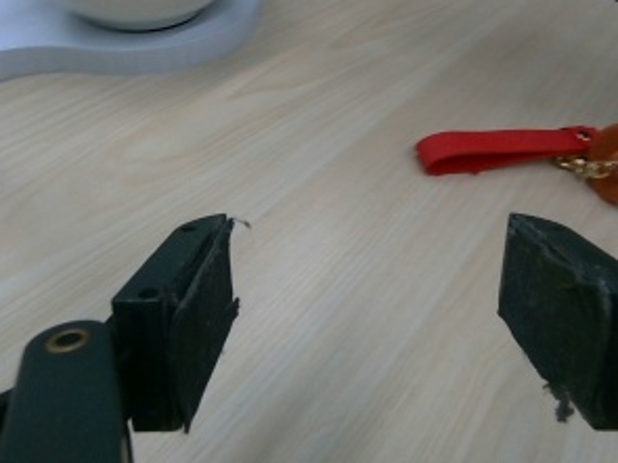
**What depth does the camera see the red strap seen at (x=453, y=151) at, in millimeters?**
225 mm

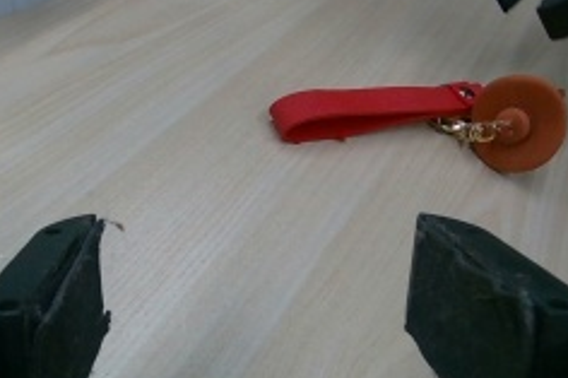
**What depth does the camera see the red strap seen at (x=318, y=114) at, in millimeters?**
217 mm

